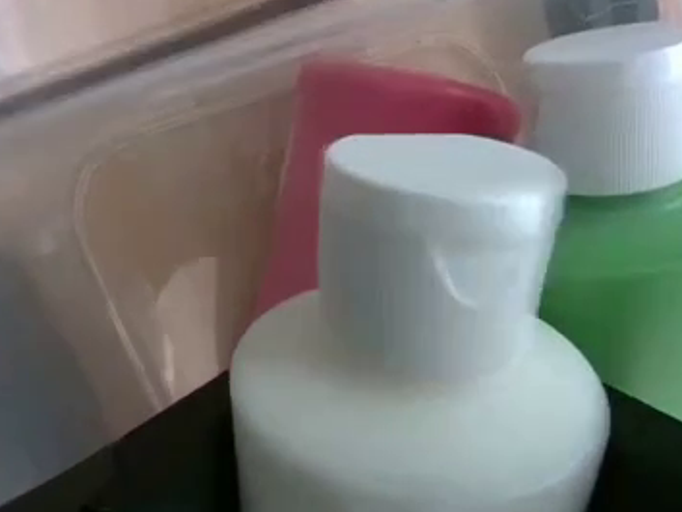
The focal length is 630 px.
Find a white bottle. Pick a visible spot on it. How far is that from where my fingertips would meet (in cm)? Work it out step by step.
Where the fingertips would meet: pixel (413, 396), depth ~ 10.9 cm
White bottle: pixel (410, 429), depth ~ 7.1 cm
Ahead = object depth - fingertip depth = 7.1 - 10.9 = -3.8 cm
Right of the fingertips ~ -0.4 cm
Down from the fingertips ~ -0.3 cm
Straight-line distance = sqrt(ahead**2 + right**2 + down**2) = sqrt((-3.8)**2 + (-0.4)**2 + (-0.3)**2) = 3.8 cm
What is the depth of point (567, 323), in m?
0.100
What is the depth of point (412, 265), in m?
0.067
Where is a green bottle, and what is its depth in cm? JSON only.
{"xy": [663, 256], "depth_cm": 9.4}
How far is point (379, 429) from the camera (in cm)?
7.1
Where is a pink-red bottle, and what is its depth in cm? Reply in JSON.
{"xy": [393, 113], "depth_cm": 11.7}
